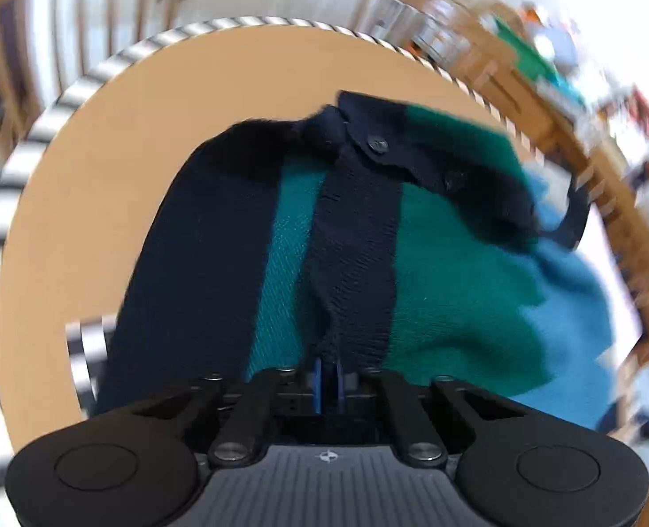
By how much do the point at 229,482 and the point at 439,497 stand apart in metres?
0.039

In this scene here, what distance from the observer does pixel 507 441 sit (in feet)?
0.177

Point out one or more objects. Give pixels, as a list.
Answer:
- cardigan (437, 255)

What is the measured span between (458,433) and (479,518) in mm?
27

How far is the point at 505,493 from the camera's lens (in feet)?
0.137

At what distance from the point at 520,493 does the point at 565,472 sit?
12 mm

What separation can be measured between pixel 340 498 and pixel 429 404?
0.142 ft

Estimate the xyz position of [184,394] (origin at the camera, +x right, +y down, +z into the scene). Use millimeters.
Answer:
(-39, 36, 80)

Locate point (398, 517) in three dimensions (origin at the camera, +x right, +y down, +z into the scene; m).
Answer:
(0.012, 0.042, 0.042)

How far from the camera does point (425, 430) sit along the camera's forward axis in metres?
0.064

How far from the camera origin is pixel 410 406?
7.5 centimetres

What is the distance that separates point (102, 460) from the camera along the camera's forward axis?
4.7cm

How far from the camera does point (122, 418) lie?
6.3 centimetres

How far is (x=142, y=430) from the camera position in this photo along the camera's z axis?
0.197 feet

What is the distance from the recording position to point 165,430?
0.202 feet
